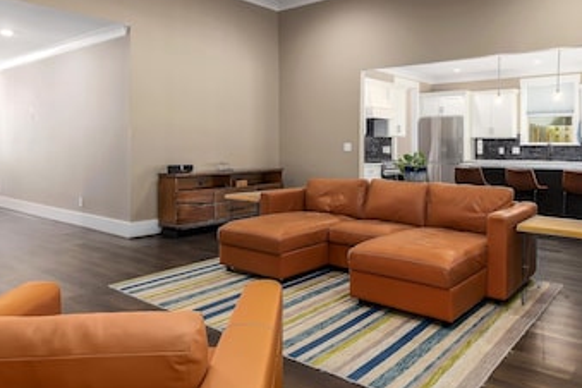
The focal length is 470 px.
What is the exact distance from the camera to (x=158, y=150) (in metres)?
6.36

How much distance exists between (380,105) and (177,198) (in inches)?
178

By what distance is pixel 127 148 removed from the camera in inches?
240

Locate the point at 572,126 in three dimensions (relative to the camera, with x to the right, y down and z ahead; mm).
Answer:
(5332, -1290, 8353)

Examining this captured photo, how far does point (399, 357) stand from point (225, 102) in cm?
512

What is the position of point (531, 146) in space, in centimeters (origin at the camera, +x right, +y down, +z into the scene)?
(484, -96, 898)

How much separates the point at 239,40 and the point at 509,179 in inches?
178

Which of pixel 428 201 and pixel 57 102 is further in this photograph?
pixel 57 102

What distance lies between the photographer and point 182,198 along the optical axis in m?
6.20

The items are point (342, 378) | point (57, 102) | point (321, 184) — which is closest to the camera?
point (342, 378)

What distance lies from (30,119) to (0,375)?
27.7ft

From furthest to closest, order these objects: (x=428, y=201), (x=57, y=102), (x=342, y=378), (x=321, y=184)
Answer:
(x=57, y=102) → (x=321, y=184) → (x=428, y=201) → (x=342, y=378)

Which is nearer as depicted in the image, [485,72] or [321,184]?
[321,184]

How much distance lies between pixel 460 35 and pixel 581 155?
4.57 metres

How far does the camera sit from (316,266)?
4446mm

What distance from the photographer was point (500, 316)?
3.28m

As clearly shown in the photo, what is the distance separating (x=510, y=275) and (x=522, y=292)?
316 millimetres

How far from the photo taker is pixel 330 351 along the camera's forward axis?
2876mm

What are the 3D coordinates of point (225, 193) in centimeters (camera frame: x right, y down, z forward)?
(-88, -4, 667)

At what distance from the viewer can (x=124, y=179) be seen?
6221mm

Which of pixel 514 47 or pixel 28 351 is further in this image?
pixel 514 47

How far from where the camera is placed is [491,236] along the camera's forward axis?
341 centimetres

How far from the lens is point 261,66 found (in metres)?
7.47
